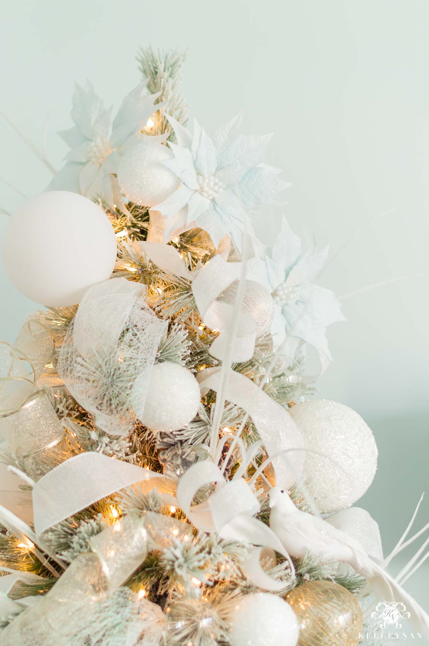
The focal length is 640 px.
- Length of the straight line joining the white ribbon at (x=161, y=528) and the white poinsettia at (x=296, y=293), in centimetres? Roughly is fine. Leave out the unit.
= 36
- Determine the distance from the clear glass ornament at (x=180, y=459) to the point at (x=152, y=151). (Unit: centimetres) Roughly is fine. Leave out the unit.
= 38
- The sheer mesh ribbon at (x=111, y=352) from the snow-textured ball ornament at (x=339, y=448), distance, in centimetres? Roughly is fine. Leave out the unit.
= 35
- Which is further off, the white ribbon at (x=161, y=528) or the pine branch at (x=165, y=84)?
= pine branch
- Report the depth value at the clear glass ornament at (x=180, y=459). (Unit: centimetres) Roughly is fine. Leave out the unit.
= 77
